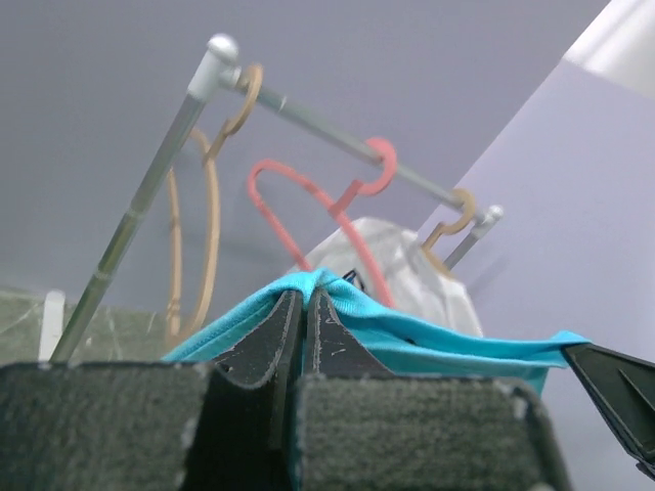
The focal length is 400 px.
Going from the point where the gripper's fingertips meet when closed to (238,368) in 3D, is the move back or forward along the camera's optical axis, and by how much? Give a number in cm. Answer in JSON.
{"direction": "back", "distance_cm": 7.4}

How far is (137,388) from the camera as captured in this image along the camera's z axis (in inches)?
1.28

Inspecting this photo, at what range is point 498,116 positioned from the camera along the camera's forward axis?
0.882 metres

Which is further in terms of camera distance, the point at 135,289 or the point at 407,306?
the point at 135,289

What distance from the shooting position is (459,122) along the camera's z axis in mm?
852

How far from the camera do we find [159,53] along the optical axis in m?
0.561

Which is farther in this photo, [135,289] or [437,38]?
[135,289]

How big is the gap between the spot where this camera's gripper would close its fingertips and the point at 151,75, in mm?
560

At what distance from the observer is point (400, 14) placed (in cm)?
65.3

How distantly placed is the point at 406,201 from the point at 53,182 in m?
0.689

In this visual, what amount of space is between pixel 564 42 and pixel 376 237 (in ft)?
1.863

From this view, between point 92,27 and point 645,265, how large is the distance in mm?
880

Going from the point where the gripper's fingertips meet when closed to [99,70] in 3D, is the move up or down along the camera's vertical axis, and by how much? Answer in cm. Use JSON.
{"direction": "up", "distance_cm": 26.3}

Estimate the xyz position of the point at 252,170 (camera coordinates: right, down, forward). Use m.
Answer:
(-0.135, -0.142, 0.731)

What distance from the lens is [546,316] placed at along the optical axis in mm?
733

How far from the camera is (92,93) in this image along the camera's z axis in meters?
0.560

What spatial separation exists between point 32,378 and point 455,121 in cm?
91.1

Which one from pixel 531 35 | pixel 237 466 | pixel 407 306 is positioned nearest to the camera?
pixel 237 466

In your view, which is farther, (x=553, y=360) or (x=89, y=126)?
(x=89, y=126)

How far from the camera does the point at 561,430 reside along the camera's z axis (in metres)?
0.671

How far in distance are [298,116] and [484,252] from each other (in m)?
0.568

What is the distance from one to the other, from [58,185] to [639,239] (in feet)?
3.071

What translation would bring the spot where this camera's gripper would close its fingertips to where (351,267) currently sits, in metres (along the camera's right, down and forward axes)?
(0.058, 0.022, 0.674)

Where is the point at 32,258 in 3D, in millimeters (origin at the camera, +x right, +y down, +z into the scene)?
(-503, 17, 678)

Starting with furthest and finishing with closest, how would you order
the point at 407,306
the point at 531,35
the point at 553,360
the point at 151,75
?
1. the point at 531,35
2. the point at 407,306
3. the point at 151,75
4. the point at 553,360

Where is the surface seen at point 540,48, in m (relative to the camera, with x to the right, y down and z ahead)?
(0.438, -0.407, 0.807)

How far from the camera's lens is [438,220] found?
96.8 centimetres
